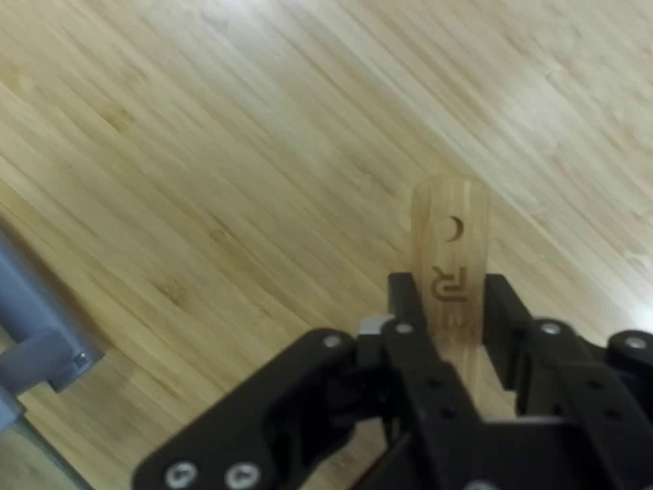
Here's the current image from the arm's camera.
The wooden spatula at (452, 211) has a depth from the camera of six inches.
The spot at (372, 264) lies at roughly eight inches from the camera.
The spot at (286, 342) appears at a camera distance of eight inches.
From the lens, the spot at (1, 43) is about eight inches away.
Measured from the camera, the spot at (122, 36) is eight inches away.
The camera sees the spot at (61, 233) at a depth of eight inches.
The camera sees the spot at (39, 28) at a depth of eight inches.
